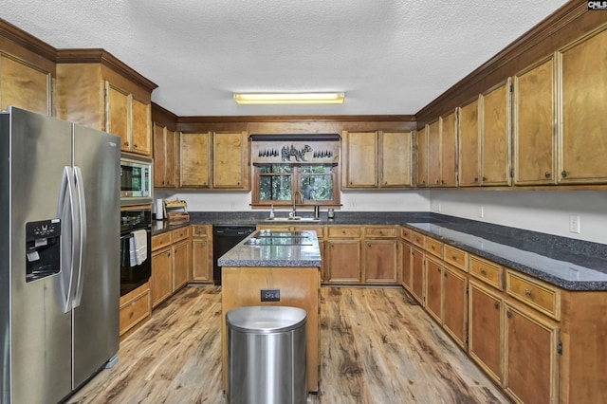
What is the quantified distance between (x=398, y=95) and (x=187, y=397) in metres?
3.59

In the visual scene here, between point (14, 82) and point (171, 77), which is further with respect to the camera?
point (171, 77)

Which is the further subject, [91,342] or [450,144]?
[450,144]

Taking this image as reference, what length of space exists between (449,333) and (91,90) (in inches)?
148

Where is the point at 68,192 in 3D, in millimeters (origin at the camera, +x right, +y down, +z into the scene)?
(-1505, -58, 2080)

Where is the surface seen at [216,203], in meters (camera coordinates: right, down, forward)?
(-1.44, 0.02, 5.39)

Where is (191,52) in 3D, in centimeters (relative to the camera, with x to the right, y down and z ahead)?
(-91, -121, 262)

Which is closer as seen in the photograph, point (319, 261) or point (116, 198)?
point (319, 261)

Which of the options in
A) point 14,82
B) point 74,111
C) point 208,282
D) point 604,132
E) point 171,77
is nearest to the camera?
point 604,132

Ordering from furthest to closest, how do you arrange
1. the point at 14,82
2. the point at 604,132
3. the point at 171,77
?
the point at 171,77 > the point at 14,82 > the point at 604,132

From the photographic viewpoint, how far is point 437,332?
10.5ft

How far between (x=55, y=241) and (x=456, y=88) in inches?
147

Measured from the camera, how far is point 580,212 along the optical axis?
2303mm

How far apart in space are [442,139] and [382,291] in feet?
7.08

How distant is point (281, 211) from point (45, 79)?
339 centimetres

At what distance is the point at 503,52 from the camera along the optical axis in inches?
101

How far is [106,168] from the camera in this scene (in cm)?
250

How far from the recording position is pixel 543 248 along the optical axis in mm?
2432

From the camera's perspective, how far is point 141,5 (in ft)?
6.47

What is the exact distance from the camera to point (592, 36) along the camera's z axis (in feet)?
5.90

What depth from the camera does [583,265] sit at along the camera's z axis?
6.26ft

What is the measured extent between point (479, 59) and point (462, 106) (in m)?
0.66

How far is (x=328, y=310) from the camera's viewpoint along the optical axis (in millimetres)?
3770
